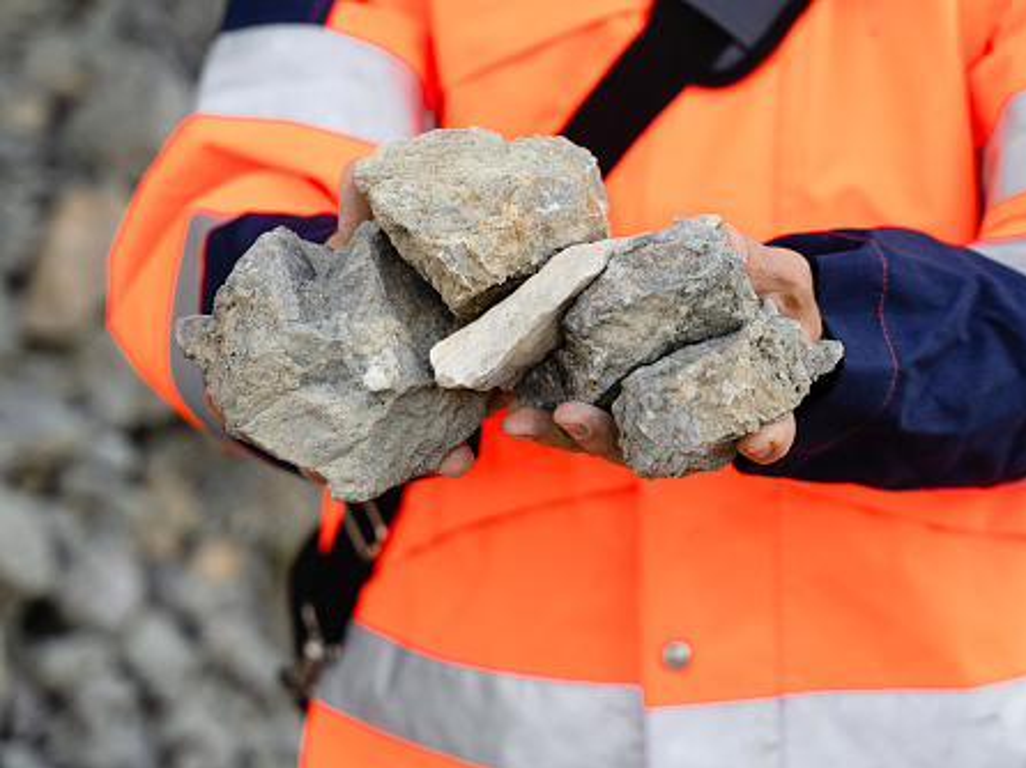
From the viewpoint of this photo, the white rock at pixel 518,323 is 67.9cm away.
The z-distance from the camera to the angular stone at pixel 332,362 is 71.2cm.
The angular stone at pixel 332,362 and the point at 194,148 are 21.4cm apart.
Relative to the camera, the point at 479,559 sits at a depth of 82.3cm.
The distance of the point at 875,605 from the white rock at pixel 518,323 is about 25.3cm.
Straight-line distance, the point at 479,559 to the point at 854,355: 25.4cm.
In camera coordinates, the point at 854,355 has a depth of 68.2cm.
